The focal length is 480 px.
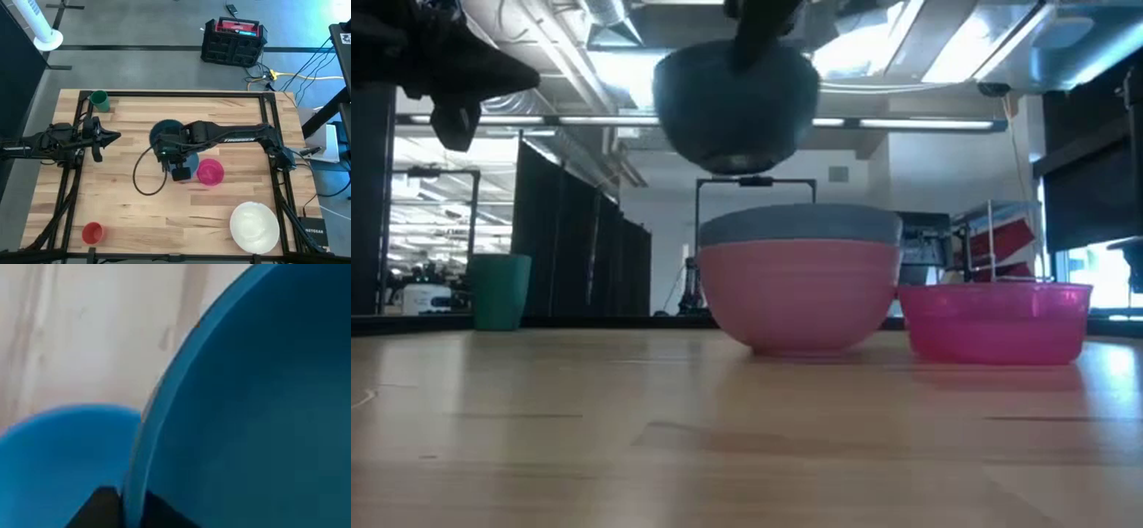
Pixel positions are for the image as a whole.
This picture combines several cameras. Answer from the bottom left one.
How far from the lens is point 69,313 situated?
311 millimetres

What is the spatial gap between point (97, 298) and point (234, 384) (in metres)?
0.208

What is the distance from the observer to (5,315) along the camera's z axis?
0.296 meters

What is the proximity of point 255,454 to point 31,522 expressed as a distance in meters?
0.169

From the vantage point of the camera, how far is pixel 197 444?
12.9 centimetres

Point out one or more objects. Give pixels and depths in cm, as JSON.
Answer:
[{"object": "light blue bowl", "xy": [24, 511], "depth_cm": 25.8}]

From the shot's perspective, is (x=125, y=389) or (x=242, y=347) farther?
(x=125, y=389)

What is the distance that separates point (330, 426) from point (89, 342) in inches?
7.92

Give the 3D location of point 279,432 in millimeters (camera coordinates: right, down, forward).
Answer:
(28, 10, 141)

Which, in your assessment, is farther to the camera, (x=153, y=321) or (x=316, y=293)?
(x=153, y=321)

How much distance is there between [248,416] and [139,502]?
0.055m

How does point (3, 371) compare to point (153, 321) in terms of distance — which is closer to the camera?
point (3, 371)

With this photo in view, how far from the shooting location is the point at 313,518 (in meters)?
0.144

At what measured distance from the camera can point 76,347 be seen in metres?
0.311

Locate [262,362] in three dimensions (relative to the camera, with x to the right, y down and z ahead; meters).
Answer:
(0.022, -0.008, 0.134)

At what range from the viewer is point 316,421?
0.144 m

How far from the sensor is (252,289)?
0.113 m

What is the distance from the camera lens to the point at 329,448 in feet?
0.481
